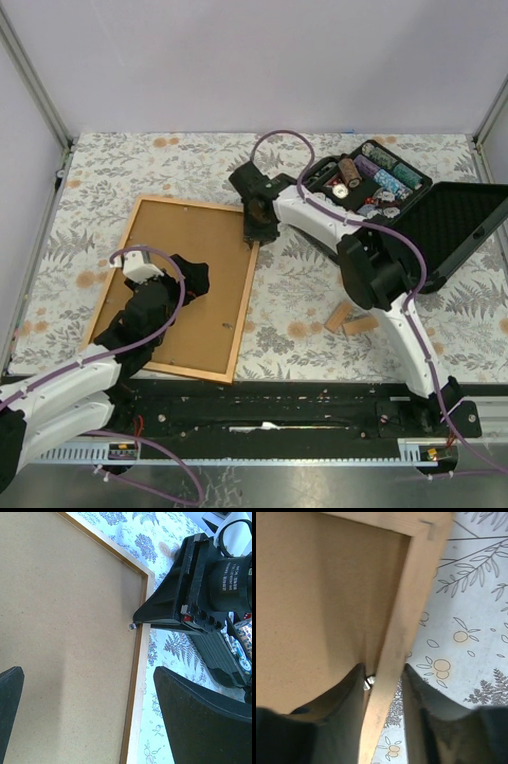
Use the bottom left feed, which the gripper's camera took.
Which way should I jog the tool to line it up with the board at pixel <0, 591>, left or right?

left

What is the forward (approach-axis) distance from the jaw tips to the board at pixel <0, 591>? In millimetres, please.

105

